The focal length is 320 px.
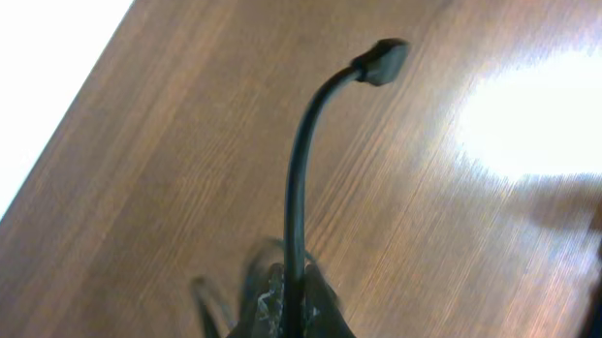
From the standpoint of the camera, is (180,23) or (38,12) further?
(180,23)

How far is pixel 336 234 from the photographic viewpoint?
1.340 ft

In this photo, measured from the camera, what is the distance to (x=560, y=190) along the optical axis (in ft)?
1.317

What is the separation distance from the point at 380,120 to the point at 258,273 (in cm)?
25.9

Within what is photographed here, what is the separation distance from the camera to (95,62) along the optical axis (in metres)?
0.457

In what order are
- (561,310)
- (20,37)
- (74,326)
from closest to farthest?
(20,37)
(561,310)
(74,326)

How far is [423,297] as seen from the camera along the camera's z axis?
1.292ft

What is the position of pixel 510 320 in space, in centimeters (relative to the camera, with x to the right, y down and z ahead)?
(25.9, 18.7, 38.6)

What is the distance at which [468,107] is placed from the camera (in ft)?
1.379

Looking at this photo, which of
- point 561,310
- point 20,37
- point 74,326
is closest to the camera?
point 20,37

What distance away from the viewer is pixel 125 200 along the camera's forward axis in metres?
0.430

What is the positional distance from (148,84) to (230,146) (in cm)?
15.2

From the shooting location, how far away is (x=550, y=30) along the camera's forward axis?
42.8 centimetres

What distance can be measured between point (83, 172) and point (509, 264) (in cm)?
58.1

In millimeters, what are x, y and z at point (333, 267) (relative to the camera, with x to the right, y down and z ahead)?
(42, 127, 404)

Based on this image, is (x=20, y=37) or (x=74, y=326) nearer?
(x=20, y=37)

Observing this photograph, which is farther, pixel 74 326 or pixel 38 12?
pixel 74 326

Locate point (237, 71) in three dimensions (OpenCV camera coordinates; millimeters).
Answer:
(-89, -138, 444)

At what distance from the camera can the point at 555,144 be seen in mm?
409

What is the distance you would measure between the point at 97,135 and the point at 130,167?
7.0cm

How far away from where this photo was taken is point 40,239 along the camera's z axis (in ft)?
1.408

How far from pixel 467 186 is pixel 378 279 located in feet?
0.548

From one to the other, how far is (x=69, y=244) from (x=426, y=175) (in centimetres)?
49.1
